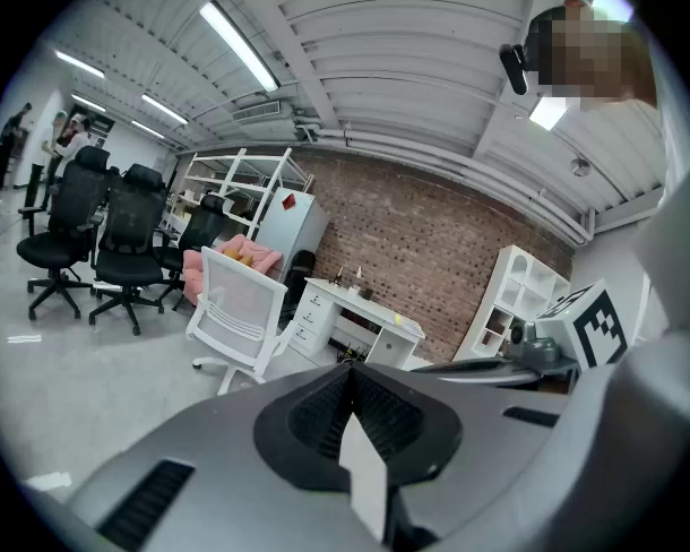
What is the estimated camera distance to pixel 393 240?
195.7 cm

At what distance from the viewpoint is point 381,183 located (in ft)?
6.634

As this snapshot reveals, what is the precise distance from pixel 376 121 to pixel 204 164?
144.53 inches

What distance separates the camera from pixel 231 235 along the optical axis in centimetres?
261.7

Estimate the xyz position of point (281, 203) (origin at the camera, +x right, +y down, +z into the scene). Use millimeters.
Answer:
(-697, -796, 1709)

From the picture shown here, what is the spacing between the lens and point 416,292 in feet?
6.060

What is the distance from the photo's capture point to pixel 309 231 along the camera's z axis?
5.959ft

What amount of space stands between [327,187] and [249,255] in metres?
1.433

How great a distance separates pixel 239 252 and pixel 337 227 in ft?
4.013

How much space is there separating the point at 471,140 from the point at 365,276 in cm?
202.6

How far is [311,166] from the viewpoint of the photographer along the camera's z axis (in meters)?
2.364

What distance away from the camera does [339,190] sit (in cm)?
219.5

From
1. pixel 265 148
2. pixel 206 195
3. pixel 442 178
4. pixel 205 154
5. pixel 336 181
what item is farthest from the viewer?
pixel 205 154

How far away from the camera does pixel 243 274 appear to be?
2.114 feet

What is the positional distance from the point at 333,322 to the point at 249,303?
127.8 centimetres

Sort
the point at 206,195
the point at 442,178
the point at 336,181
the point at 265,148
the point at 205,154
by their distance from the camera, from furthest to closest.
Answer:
the point at 205,154, the point at 265,148, the point at 336,181, the point at 442,178, the point at 206,195

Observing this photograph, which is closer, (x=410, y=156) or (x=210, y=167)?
(x=410, y=156)

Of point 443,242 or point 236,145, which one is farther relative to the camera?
point 236,145

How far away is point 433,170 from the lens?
170.7 centimetres

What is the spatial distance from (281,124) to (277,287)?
2.785m

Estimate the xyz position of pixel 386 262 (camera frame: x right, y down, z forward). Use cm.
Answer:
(48.7, -15.3, 197.0)

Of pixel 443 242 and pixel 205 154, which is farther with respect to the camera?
pixel 205 154

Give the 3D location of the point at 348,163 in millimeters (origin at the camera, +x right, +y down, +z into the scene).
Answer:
(55, -1616, 2176)
